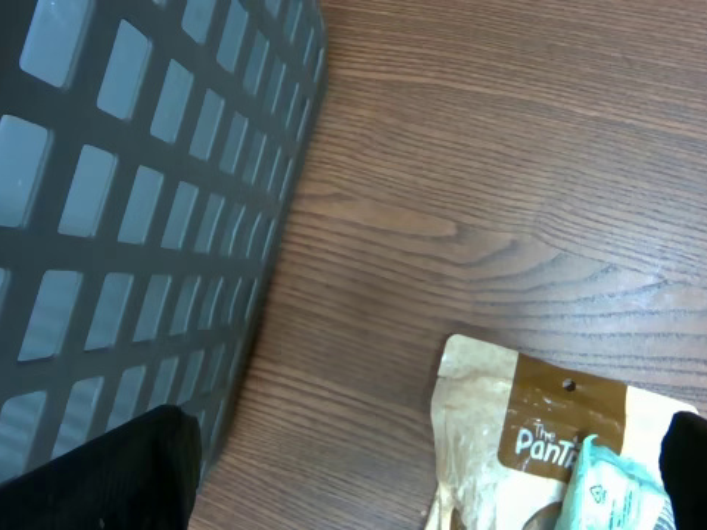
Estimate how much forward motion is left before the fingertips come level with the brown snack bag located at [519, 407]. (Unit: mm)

138 millimetres forward.

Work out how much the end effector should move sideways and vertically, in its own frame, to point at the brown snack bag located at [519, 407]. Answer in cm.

It's 5.4 centimetres to the right and 11.9 centimetres down in the gripper's frame.

